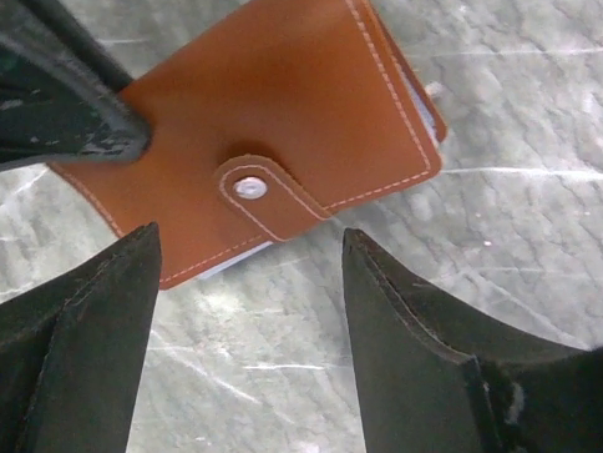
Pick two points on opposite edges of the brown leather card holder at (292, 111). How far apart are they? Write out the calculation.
Actual span: about 6.6 cm
Edge pixels: (187, 45), (302, 231)
Span in pixels = sqrt((302 - 187)^2 + (231 - 45)^2) = 219 px
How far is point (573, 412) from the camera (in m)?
0.04
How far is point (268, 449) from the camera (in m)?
0.22
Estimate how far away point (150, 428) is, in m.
0.23
